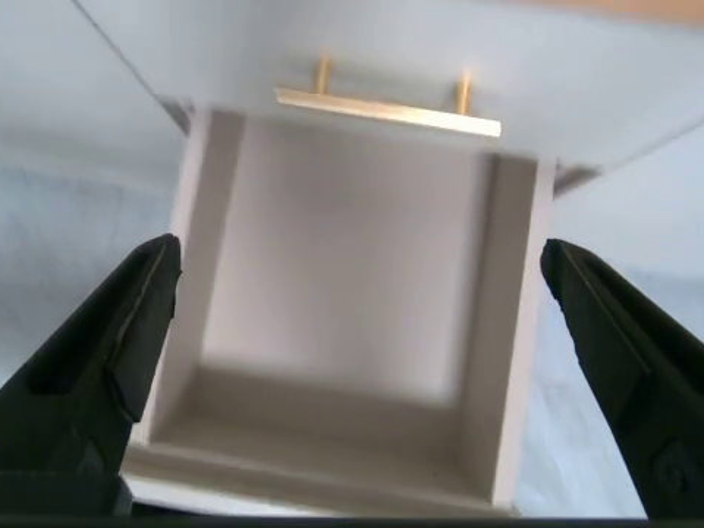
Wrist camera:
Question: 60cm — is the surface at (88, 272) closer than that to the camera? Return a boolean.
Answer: false

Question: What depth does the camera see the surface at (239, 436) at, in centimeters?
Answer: 53.4cm

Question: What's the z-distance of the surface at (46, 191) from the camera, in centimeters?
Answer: 97.1cm

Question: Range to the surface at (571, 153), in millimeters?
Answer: 424mm

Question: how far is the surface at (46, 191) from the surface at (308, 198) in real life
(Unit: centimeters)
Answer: 69.8cm

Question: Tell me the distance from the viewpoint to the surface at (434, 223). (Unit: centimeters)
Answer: 60.9cm

